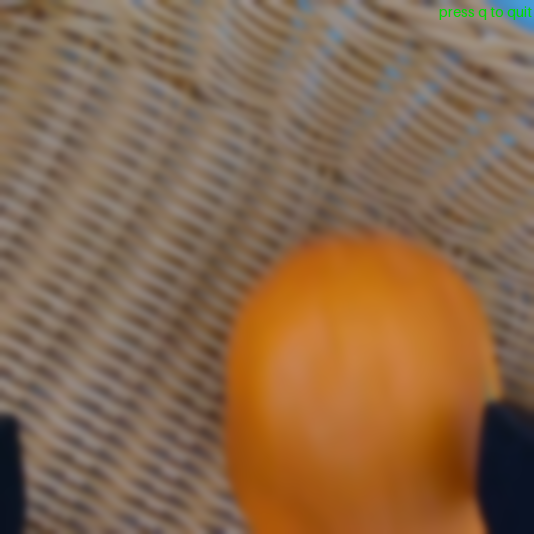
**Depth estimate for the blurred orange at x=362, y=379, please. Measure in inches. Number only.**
5.3

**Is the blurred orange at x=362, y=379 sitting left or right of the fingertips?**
right

